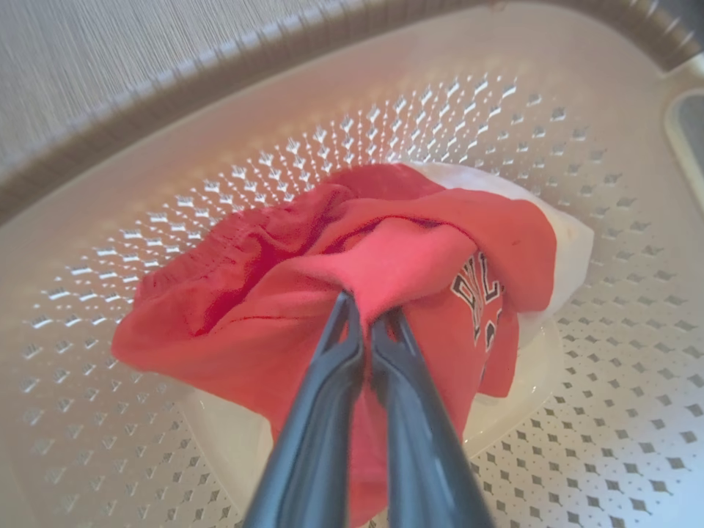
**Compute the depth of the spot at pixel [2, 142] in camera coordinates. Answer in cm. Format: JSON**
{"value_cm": 28.5}

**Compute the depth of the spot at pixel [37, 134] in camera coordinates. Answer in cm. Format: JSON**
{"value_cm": 28.5}

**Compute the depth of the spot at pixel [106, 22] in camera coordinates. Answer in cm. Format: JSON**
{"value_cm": 29.3}

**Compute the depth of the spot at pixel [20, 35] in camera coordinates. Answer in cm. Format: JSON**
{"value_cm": 29.2}

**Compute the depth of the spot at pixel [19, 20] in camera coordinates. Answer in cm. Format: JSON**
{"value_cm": 29.3}

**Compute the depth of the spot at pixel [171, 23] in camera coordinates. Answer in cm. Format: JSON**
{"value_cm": 29.3}

